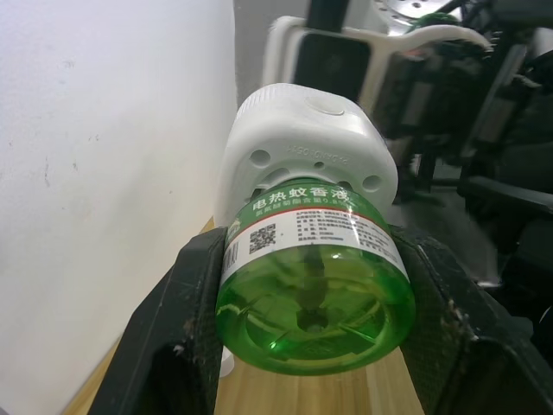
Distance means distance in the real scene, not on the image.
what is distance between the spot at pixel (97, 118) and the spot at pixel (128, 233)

roughly 11.6 centimetres

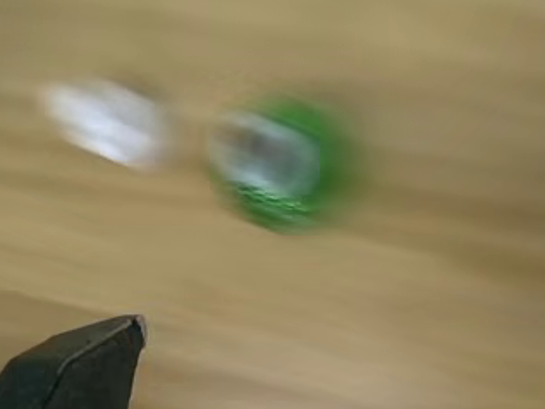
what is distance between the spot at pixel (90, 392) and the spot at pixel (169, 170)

roughly 17.9 centimetres

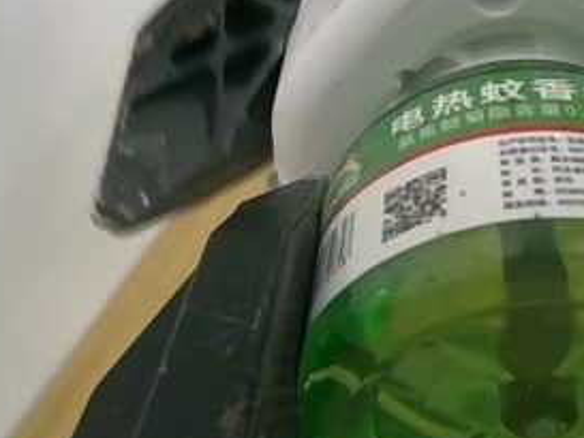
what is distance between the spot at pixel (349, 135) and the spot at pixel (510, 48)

roughly 2.5 centimetres

